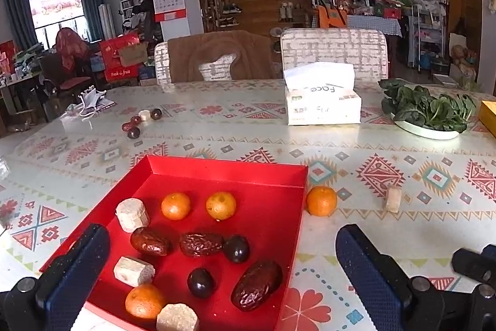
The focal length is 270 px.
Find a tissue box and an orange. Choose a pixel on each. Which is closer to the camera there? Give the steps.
Tissue box: pixel (328, 103), depth ≈ 44.8 cm
Orange: pixel (320, 200), depth ≈ 27.4 cm
Comparison: 27.4 < 44.8
Answer: orange
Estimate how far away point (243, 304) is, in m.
0.190
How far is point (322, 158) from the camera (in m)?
0.386
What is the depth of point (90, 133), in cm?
60.1
